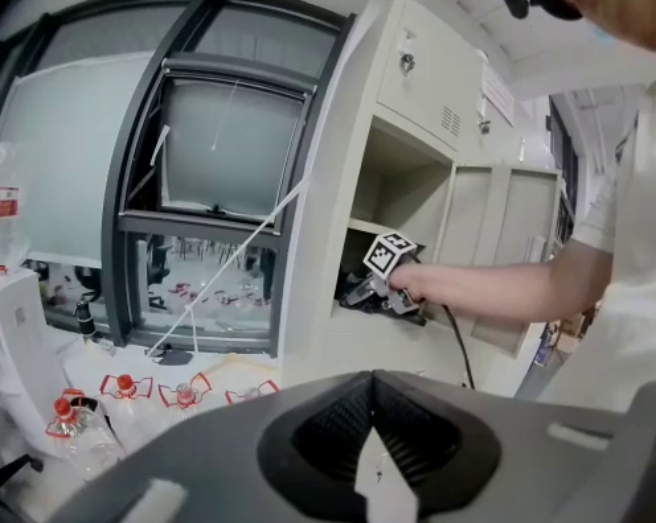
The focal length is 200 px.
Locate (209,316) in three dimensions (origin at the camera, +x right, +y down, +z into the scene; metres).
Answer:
(-0.897, 0.393, 1.395)

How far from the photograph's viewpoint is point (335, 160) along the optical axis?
17.01 inches

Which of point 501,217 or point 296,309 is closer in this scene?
point 501,217

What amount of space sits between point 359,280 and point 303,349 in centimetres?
22.0

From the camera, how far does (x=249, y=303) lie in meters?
1.461

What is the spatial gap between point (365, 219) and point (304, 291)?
44.0cm

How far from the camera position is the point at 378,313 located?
462 mm

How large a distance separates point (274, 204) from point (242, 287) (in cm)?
68.6

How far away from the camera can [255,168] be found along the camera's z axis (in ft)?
3.574

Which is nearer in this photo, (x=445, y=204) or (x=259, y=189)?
(x=445, y=204)

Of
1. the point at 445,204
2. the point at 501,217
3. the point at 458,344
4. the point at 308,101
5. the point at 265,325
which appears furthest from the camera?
the point at 265,325

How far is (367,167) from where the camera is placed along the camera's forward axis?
0.700 m

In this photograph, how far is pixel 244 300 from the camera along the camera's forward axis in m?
1.466

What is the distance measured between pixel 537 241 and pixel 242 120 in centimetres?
136.3

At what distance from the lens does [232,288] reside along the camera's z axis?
146.6cm

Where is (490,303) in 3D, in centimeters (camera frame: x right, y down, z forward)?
(26.8, 6.7, 26.1)

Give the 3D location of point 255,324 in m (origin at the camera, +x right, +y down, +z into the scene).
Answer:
(-0.520, 0.437, 1.367)

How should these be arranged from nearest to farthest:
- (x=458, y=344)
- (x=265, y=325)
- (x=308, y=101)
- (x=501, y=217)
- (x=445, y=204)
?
1. (x=501, y=217)
2. (x=445, y=204)
3. (x=458, y=344)
4. (x=308, y=101)
5. (x=265, y=325)

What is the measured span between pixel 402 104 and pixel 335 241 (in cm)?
33.5

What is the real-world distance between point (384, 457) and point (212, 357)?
3.123 ft

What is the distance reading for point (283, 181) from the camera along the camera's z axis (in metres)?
1.064

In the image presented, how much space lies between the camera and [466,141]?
416mm

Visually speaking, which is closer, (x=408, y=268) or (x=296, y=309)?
(x=408, y=268)
